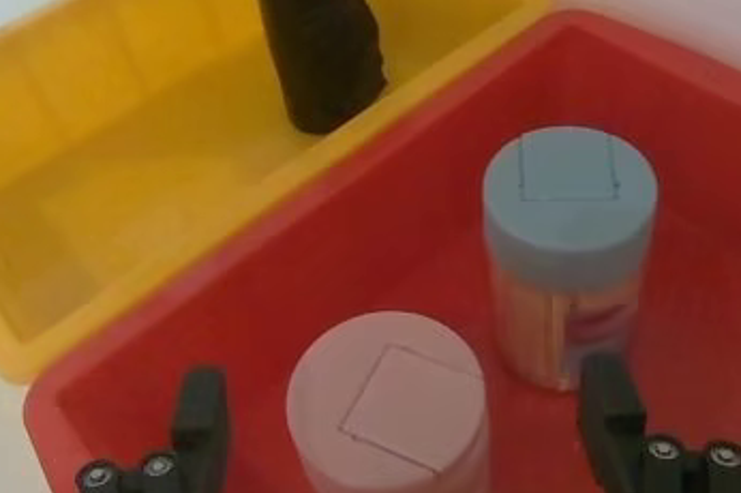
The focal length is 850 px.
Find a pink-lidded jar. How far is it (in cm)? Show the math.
Pixel: (386, 423)
Edge pixels: (290, 431), (487, 431)
Apparent span = 487 - 290 = 197 px
Physical span ≈ 4.7 cm
Depth = focal length * physical span / apparent span = 850 * 4.7 / 197 = 20.3 cm
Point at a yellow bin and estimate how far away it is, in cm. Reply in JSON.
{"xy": [3, 191], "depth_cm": 39.7}
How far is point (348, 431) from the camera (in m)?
0.203
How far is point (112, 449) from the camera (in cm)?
25.7
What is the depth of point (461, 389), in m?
0.206
